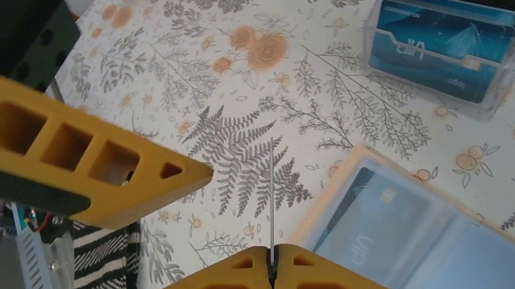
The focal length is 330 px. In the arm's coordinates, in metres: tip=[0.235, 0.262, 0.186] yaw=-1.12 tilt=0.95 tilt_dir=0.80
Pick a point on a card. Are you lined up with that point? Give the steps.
Card: at (453, 36)
Spot straight below the gripper: (376, 275)
Offset right in the image ≈ 0.077 m
Offset up in the image ≈ 0.150 m
Image right, in the arm's axes = (cos(yaw), sin(yaw)) = (cos(-1.12), sin(-1.12)) = (0.436, -0.900)
Image up, in the arm's axes = (-sin(yaw), cos(yaw)) = (0.900, 0.436)
Move = offset right × image right + offset up × image up = 0.077 × (0.436, -0.900) + 0.150 × (0.900, 0.436) = (0.169, -0.004) m
Goal = tip + move = (0.235, 0.262) + (0.169, -0.004) = (0.404, 0.258) m
Length of the move = √(0.169² + (-0.004)²) = 0.169 m
Lined up (within 0.02 m)? 0.169 ≥ 0.02, so no
